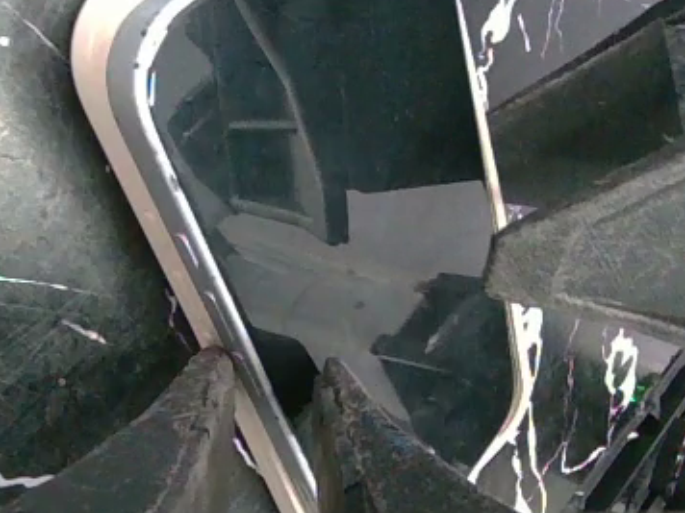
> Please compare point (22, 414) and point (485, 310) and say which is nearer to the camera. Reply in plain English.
Looking at point (22, 414) and point (485, 310), the camera sits closer to point (22, 414).
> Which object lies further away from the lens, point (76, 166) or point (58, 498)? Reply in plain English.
Comparing how far point (76, 166) and point (58, 498) are from the camera, the farther is point (76, 166).
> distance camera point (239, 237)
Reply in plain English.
The distance between the lens and point (239, 237) is 131 millimetres.
